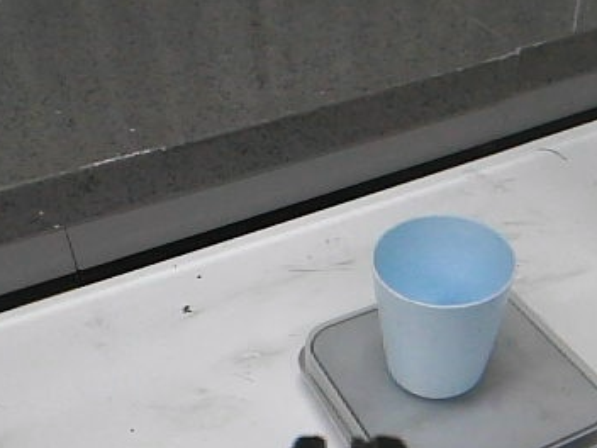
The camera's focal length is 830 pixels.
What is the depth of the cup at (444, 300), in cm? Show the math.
Physical size ≈ 9.9 cm
Edges: (444, 216), (444, 397)
Apparent size = 397 − 216 = 181 px
Distance from the camera = focal length × physical size / apparent size = 830 × 9.9 / 181 = 45.4 cm
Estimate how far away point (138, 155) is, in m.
0.554
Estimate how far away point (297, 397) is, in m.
0.518
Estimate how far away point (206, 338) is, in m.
0.558
